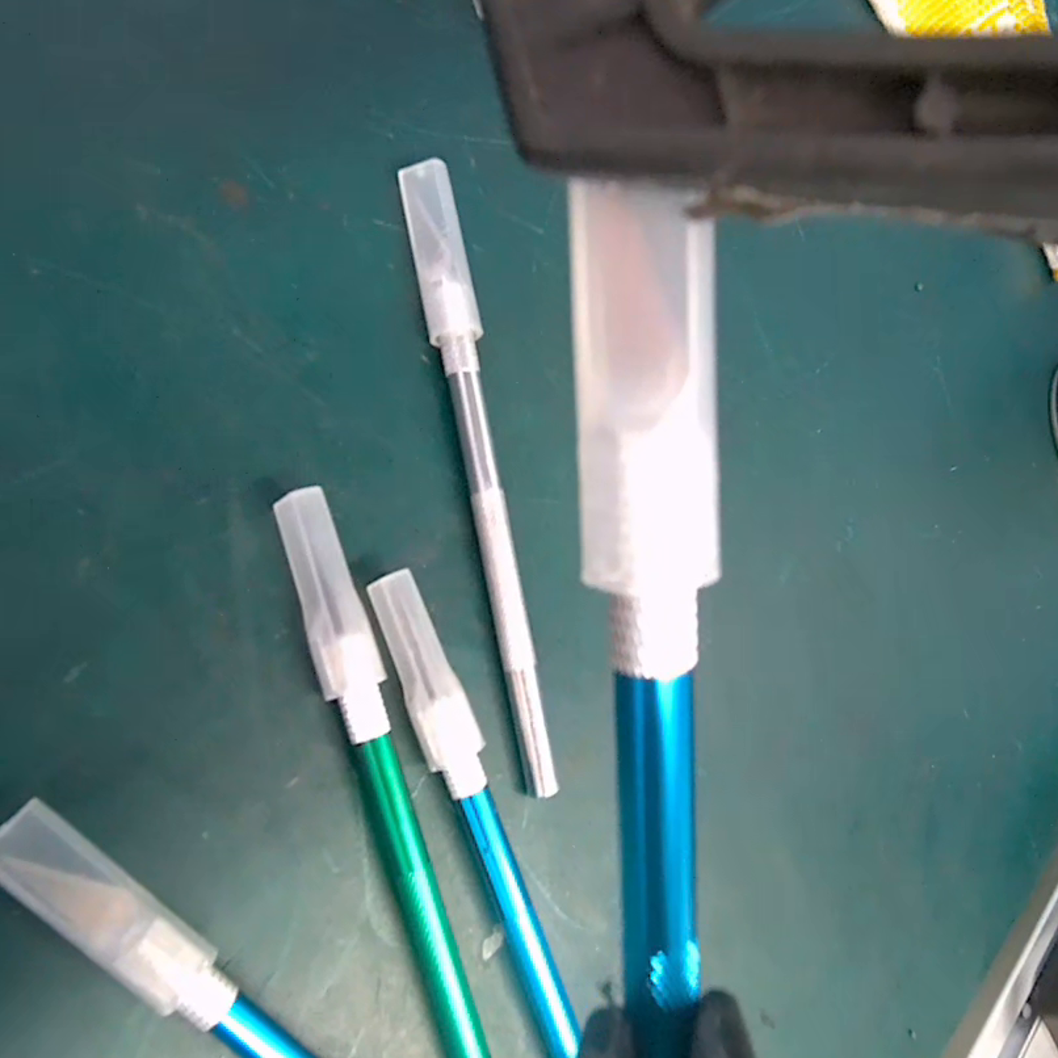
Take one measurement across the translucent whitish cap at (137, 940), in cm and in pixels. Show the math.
Actual size ≈ 4.7 cm
Endpoints: (1, 827), (223, 1012)
Size in pixels = √((223 − 1)² + (1012 − 827)²) = 289 px
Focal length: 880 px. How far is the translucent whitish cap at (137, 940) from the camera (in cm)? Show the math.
Depth = focal length × actual size / size in pixels = 880 × 4.7 / 289 = 14.3 cm
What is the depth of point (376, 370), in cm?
19.5
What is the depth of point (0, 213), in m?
0.159
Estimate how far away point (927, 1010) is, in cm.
25.9
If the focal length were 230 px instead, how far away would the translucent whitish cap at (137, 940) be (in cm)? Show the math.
Depth = focal length × actual size / size in pixels = 230 × 4.7 / 289 = 3.7 cm
